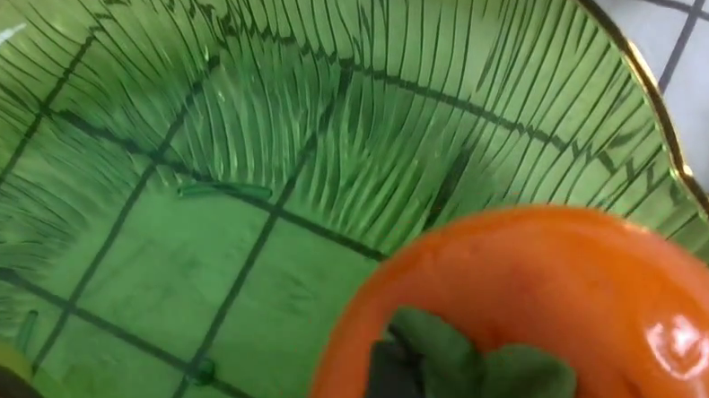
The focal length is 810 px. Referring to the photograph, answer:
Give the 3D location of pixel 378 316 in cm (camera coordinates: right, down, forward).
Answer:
(0.4, 2.0, 14.0)

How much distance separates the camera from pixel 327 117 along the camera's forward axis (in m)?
0.230

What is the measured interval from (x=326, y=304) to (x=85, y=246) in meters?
0.073

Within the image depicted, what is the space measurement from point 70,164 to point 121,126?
0.062 feet

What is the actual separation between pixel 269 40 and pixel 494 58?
68 millimetres

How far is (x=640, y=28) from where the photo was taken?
23.1cm

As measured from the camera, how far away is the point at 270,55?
0.770 ft

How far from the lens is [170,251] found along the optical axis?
0.226 m

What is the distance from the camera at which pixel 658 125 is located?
17.7 centimetres

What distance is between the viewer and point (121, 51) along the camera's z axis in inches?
9.41

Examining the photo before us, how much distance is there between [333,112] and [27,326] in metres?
0.105

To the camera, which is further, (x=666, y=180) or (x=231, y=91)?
(x=231, y=91)

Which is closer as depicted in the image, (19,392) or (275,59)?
(19,392)

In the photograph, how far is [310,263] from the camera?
0.219 metres

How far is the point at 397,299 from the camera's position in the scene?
0.456 ft

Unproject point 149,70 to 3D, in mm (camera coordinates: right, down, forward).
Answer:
(-62, -39, 241)

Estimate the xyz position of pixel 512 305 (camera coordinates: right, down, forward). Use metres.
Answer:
(0.025, 0.017, 0.129)

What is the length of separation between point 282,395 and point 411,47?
96 millimetres

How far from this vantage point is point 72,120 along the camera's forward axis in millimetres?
242

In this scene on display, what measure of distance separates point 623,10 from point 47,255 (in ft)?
0.586
